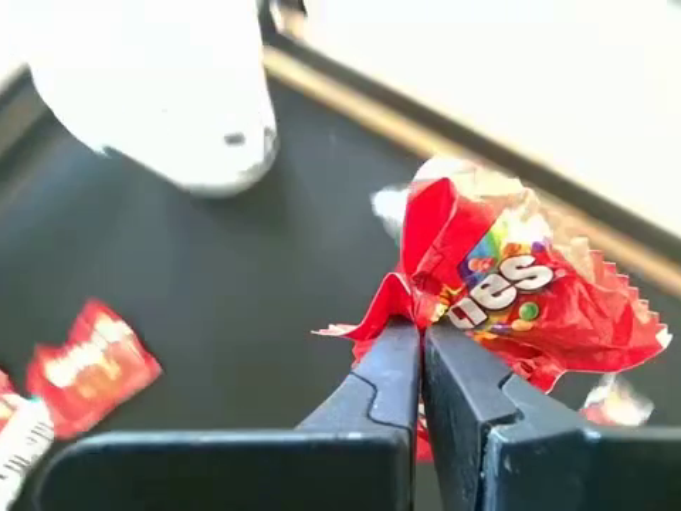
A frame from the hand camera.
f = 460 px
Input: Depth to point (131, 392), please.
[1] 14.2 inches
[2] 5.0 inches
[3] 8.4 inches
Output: [1]
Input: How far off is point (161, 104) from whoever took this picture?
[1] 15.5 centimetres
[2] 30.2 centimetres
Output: [2]
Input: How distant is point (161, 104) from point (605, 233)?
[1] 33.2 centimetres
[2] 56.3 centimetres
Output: [1]
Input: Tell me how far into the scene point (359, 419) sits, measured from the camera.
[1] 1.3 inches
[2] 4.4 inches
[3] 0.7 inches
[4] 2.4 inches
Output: [4]
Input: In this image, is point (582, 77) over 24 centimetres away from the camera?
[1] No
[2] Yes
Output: [2]
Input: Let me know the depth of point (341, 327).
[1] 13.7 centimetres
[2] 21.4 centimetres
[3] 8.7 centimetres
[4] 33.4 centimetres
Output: [4]
